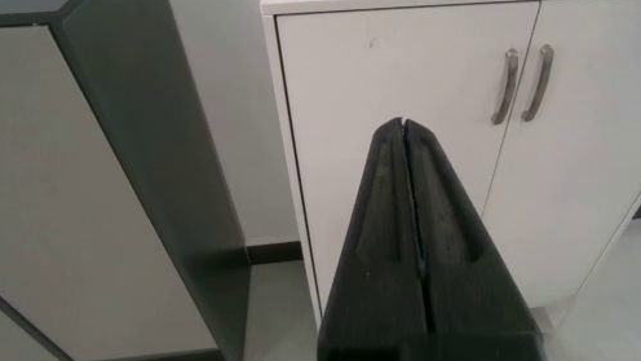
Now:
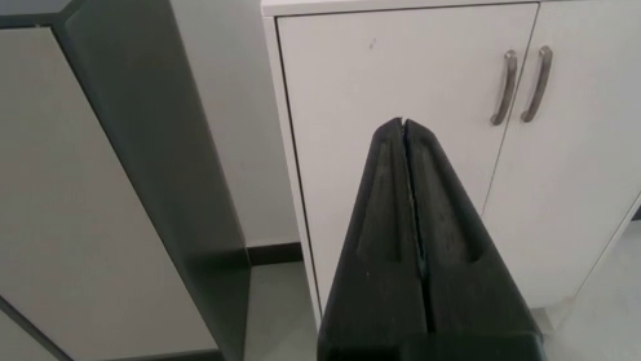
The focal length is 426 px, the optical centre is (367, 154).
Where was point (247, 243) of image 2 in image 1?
[246, 242]
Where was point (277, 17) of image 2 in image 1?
[276, 16]
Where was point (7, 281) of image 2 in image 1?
[6, 281]
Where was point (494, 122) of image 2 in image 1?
[495, 121]
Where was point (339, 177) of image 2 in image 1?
[339, 177]
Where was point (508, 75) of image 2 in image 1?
[509, 74]
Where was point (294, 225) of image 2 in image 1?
[293, 225]
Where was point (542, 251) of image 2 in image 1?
[542, 250]
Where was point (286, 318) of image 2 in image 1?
[286, 318]
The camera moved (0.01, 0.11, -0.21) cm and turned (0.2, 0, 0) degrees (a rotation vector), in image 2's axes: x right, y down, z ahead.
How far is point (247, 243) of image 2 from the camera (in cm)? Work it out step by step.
Match in image 1: (246, 242)
Lens distortion: small
With the camera's turn undone = (246, 242) rotated by (-0.2, 0, 0) degrees = (246, 244)
Disparity in x = 246 - 247 = -1 px, too small to triangulate
Estimated depth ≈ 107.7 cm
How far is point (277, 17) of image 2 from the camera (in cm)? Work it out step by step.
Match in image 1: (276, 16)
Lens distortion: small
With the camera's turn undone = (276, 16) rotated by (-0.2, 0, 0) degrees = (276, 18)
Disparity in x = 276 - 277 = -1 px, too small to triangulate
Estimated depth ≈ 38.1 cm
